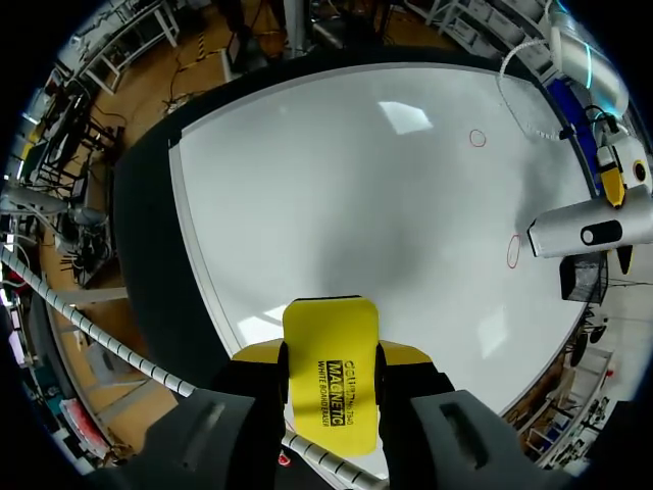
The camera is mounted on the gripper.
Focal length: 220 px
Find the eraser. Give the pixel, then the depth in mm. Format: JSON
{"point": [330, 373], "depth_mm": 91}
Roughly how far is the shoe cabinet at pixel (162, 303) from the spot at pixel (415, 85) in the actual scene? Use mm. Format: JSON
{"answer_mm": null}
